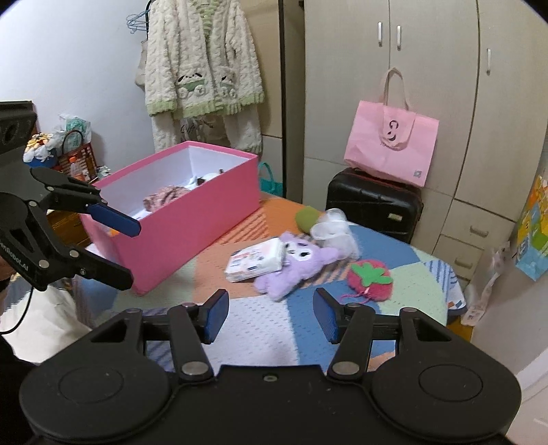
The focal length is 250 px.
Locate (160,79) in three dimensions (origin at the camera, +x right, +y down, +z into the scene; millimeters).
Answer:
(-423, -624, 789)

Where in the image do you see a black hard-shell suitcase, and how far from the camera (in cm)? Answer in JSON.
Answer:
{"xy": [373, 204], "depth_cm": 84.0}

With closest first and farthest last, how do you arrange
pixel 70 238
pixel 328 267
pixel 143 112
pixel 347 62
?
pixel 328 267
pixel 347 62
pixel 70 238
pixel 143 112

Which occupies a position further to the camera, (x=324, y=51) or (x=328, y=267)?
(x=324, y=51)

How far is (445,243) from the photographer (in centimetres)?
96.9

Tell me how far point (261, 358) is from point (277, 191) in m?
1.021

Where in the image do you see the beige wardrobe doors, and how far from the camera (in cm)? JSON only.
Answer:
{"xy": [428, 82], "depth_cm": 66.6}

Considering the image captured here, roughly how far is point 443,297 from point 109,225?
44.3 cm

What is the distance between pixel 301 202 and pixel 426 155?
2.480 ft

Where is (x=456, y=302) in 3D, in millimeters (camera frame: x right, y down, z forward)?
(390, 132, 417)

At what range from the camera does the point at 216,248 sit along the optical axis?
41.1cm

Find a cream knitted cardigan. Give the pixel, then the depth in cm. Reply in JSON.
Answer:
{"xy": [202, 65], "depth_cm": 86.2}

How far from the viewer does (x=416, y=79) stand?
26.92 inches

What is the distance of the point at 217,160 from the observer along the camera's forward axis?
0.501m

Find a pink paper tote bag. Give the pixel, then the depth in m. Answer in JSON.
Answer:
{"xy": [392, 147], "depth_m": 0.784}

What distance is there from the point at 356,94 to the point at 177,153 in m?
0.744

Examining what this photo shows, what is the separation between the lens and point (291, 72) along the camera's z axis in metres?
1.071

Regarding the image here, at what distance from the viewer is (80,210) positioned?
193 mm

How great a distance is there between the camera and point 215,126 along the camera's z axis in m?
1.404

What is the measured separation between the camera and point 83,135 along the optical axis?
1029mm

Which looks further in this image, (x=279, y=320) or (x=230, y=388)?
(x=279, y=320)
